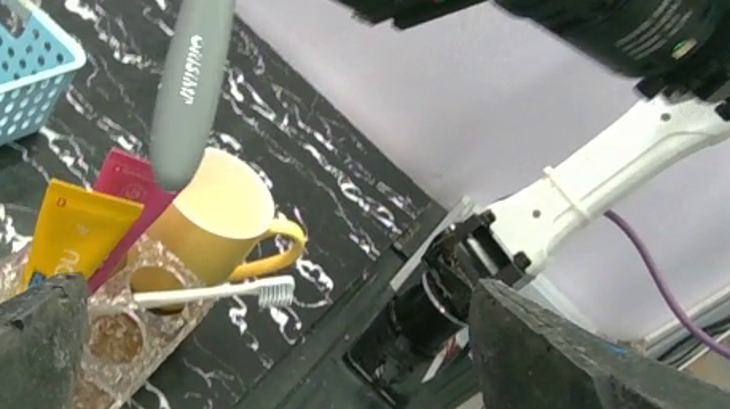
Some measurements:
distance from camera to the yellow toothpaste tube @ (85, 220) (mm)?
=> 339
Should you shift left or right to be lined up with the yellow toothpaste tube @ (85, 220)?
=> left
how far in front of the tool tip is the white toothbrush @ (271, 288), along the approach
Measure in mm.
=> 137
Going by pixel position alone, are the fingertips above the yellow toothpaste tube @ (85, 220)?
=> no
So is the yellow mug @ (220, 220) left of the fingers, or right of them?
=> left
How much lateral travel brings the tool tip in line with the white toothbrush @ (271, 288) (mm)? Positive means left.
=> 6
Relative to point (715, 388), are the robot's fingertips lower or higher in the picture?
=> higher
